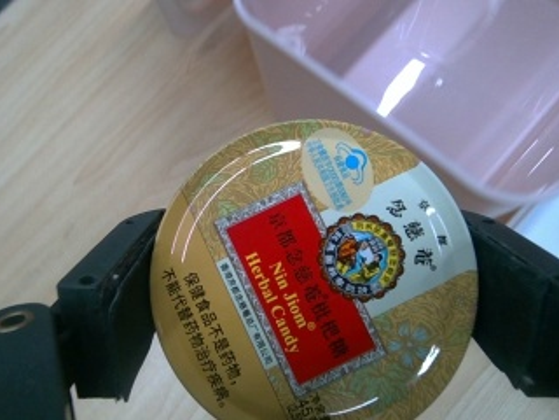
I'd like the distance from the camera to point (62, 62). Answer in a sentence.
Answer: It's about 31.9cm away.
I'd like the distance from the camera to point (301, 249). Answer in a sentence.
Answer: It's about 7.7cm away.
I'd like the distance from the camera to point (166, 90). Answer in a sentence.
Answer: It's about 30.3cm away.
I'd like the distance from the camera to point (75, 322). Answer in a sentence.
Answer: It's about 6.4cm away.
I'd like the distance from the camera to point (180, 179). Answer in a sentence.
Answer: It's about 28.4cm away.
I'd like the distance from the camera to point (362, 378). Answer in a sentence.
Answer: It's about 7.5cm away.
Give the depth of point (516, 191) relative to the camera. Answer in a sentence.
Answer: I'd say 26.0cm.
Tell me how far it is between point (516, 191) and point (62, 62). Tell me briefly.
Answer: Roughly 37.1cm.
